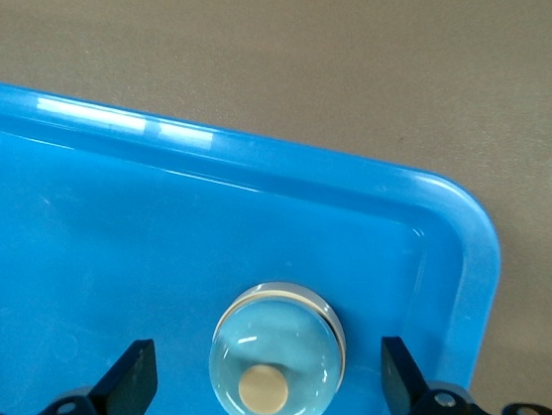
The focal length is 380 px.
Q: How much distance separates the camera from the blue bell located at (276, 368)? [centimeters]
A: It's about 15.2 centimeters away.
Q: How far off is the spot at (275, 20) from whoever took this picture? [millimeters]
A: I'd say 185 millimeters.
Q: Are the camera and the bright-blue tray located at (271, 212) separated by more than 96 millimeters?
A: Yes
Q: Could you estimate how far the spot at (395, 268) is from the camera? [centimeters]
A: The camera is 17.9 centimeters from the spot at (395, 268).
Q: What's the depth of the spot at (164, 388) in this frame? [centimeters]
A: Maybe 20.6 centimeters.
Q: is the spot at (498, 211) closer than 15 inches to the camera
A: Yes
